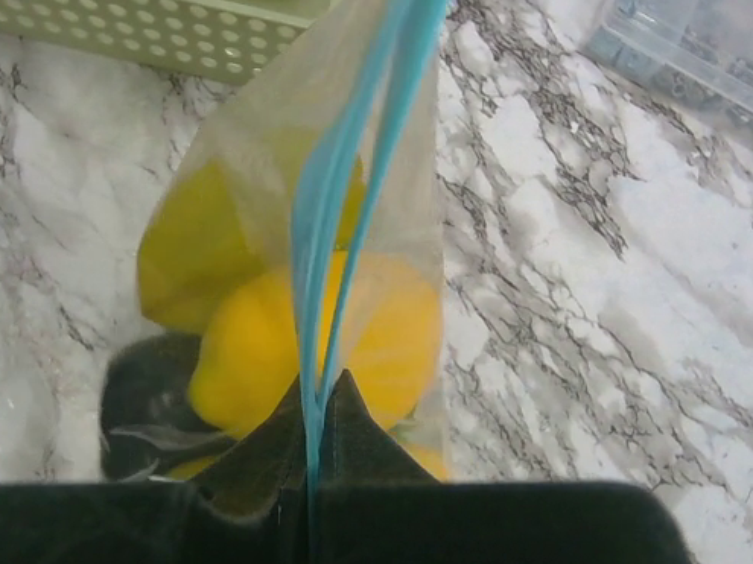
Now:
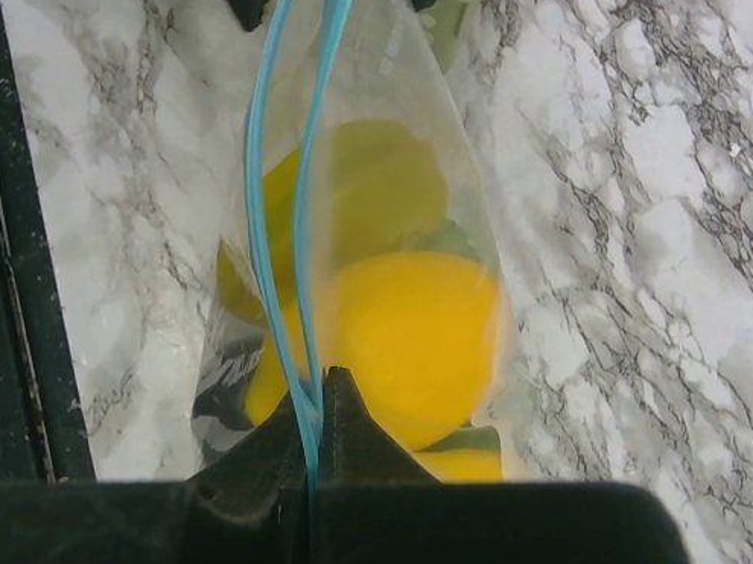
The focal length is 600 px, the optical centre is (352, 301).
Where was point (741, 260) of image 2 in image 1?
[598, 223]
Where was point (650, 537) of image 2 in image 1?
on the gripper
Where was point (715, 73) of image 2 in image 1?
[545, 62]
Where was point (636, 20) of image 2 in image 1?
[470, 22]
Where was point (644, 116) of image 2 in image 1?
[493, 108]
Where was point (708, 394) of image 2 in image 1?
[595, 345]
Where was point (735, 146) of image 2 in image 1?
[574, 124]
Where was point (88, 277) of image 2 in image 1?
out of view
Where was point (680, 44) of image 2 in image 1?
[511, 39]
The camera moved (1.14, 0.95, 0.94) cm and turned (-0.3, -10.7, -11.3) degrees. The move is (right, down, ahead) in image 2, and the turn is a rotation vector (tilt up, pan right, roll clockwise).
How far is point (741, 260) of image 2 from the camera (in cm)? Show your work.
In image 1: (598, 223)
Lens distortion: small
Without the rotation = (598, 223) rotated by (0.3, 10.7, 11.3) degrees = (754, 278)
Parallax in y = 278 - 260 = 18 px
Pixels from centre = 278 - 301 = -23 px
Depth = (focal length * move down - pixels from centre * move ahead) / parallax = (600 * 0.95 - (-23) * 0.94) / 18 = (570 - (-21.62)) / 18 = 591.62 / 18 = 32.9 cm
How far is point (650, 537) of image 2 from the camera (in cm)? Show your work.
In image 1: it moves with the camera, so can't triangulate
Depth: about 3.2 cm
